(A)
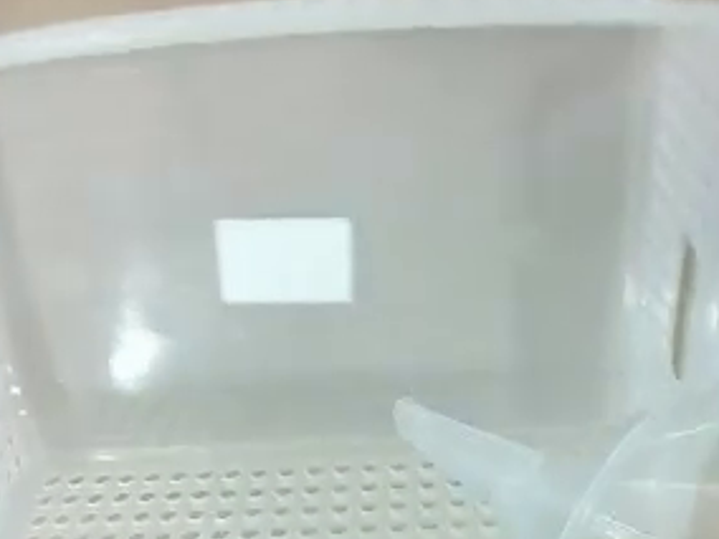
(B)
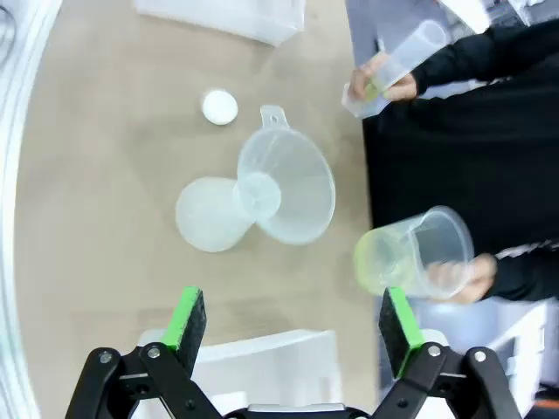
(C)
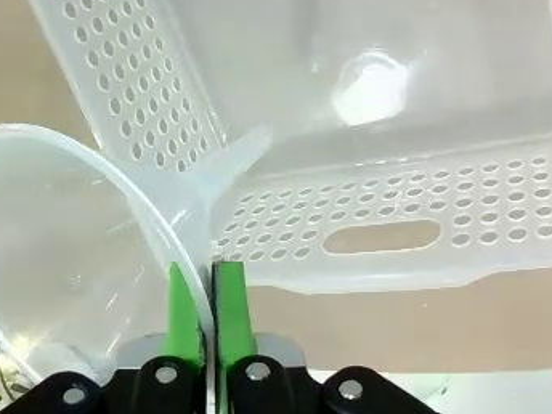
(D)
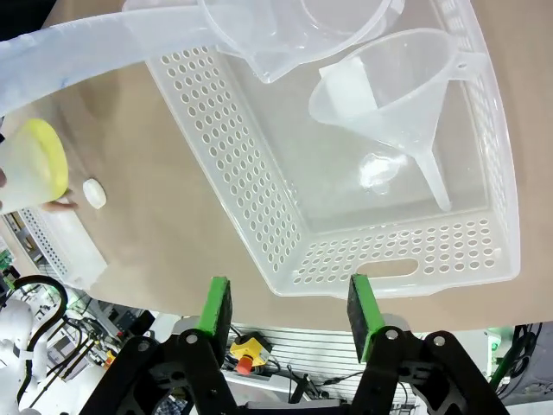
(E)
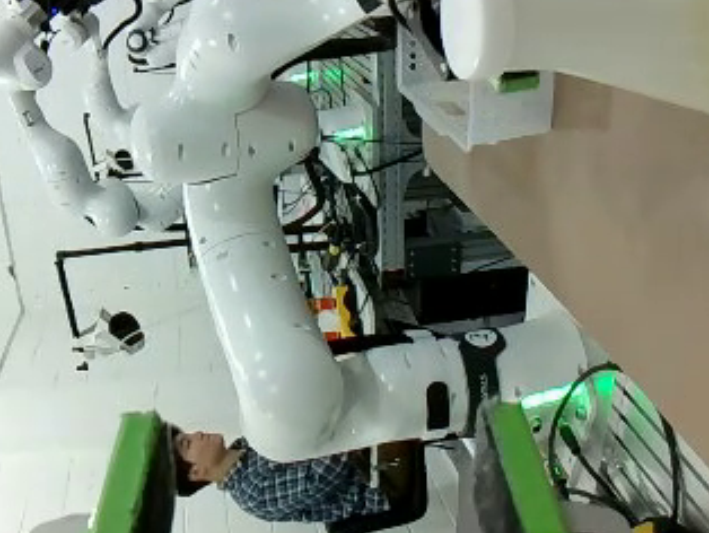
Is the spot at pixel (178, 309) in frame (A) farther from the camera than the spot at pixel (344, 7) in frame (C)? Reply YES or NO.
YES

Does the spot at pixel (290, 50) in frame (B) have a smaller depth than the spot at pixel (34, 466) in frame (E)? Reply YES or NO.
YES

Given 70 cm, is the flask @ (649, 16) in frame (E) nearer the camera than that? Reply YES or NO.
YES

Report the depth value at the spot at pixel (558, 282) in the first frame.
~34.9 cm

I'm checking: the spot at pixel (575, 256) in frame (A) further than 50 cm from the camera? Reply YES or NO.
NO

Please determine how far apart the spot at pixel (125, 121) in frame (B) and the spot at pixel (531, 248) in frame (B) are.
~69.8 cm

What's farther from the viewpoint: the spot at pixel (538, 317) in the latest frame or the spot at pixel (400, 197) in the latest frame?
the spot at pixel (400, 197) in the latest frame

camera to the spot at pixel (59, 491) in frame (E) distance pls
~354.6 cm

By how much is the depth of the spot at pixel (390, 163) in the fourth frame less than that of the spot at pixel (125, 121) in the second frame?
13.6 cm

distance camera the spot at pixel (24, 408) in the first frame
~39.1 cm

